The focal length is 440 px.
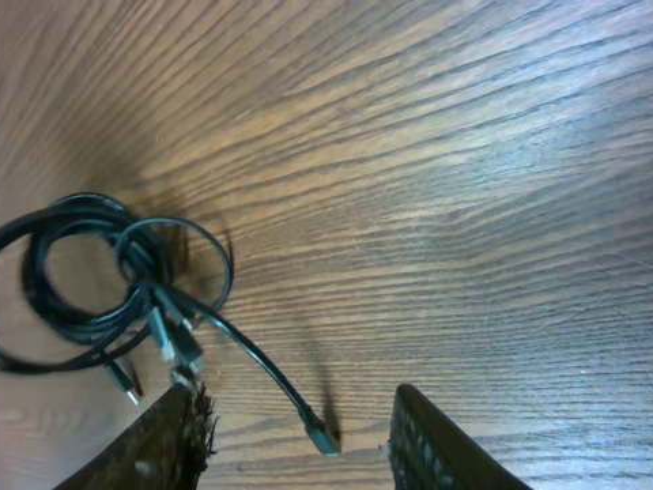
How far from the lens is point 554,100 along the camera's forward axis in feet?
0.494

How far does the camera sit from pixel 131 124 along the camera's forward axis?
26.3cm

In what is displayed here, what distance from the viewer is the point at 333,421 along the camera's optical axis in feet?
0.764

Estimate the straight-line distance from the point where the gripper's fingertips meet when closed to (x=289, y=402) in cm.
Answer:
16.2

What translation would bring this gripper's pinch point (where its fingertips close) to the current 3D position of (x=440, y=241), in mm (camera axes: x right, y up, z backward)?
(51, 36, -87)

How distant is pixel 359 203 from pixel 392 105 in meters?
0.043

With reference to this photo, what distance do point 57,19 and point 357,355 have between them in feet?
0.933

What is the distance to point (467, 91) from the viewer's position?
164 mm

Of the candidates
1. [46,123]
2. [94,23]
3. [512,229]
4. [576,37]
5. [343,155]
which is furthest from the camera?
[46,123]

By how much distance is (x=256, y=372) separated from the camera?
25.4cm

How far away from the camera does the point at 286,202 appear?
216 millimetres

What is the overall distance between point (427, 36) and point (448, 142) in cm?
4.0

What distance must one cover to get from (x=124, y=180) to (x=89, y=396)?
21.0cm

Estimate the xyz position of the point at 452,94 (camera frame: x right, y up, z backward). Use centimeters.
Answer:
(4.7, 5.6, -16.7)

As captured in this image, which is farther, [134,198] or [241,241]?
[134,198]

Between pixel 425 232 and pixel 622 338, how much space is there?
77 millimetres

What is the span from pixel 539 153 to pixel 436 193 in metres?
0.039

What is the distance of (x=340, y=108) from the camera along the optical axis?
0.625ft

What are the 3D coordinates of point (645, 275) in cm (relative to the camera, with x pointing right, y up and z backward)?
(10.5, -1.0, -14.9)

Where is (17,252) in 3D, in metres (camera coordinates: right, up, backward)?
(-0.278, -0.007, -0.380)

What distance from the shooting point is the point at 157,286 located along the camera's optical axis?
9.56 inches

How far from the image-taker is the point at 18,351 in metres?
0.428

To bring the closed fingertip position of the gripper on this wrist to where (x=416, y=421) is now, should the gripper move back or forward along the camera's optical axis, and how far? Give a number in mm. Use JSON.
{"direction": "back", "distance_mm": 20}

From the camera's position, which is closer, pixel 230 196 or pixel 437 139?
pixel 437 139

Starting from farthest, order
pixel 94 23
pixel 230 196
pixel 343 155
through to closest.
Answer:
pixel 94 23, pixel 230 196, pixel 343 155

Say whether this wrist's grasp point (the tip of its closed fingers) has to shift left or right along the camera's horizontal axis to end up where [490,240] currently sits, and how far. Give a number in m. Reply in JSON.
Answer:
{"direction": "right", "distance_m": 0.067}

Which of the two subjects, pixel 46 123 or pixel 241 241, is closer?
pixel 241 241
